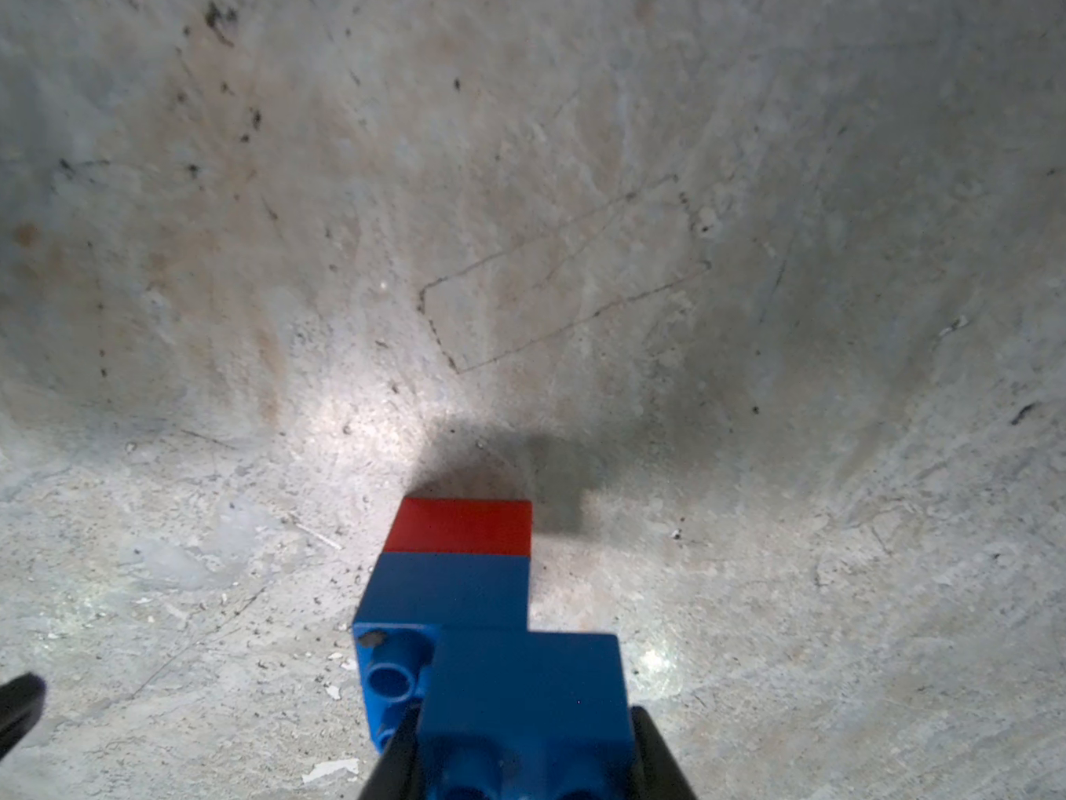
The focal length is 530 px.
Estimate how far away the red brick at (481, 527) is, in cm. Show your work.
Actual span ≈ 3.2 cm
Edges: (392, 524), (531, 529)
Span in the image = √((531 - 392)² + (529 - 524)²) = 139 px
Distance from the camera = focal length × actual span / span in the image = 530 × 3.2 / 139 = 12.2 cm
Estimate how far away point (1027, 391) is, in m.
0.115
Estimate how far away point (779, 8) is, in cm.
8.8
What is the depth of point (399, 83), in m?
0.093
